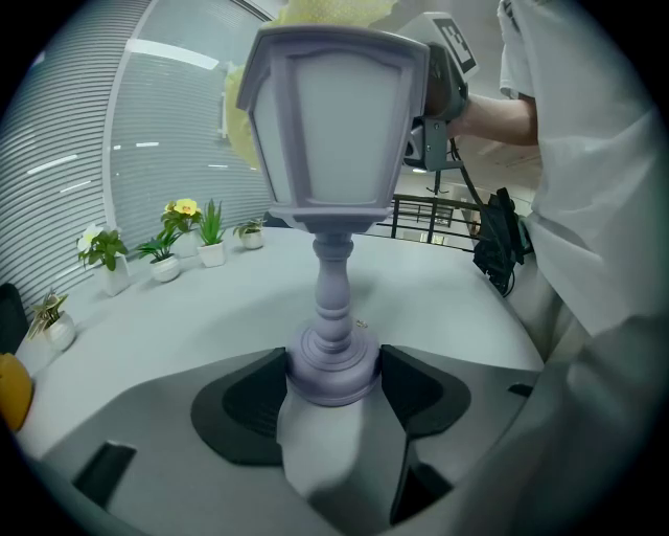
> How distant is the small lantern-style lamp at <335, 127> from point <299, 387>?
approx. 139 millimetres
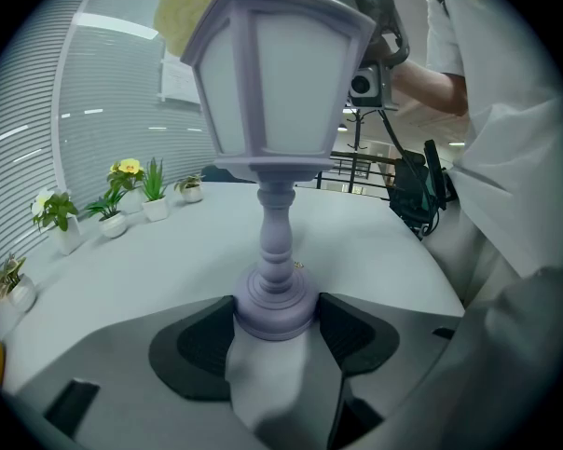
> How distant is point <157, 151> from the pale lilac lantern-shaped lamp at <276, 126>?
approx. 929 millimetres
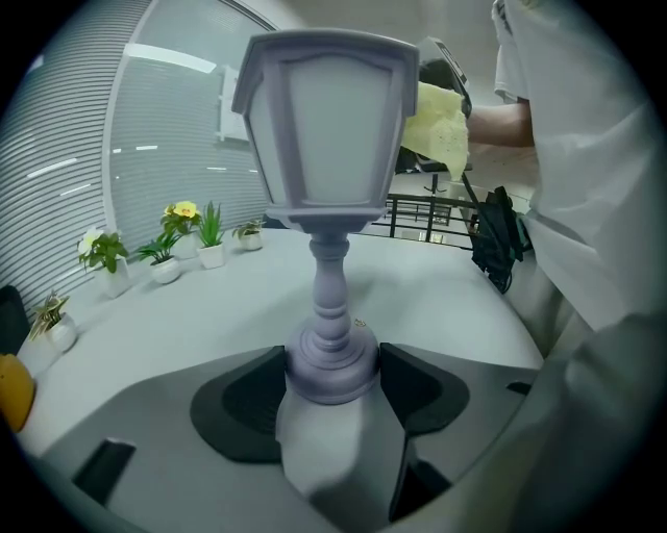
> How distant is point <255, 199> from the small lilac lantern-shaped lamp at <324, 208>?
approx. 1072 millimetres
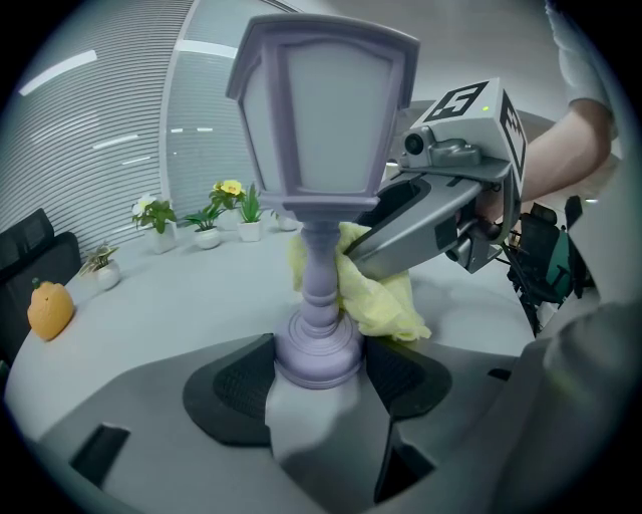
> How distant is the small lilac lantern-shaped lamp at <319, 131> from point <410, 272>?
approx. 246 millimetres
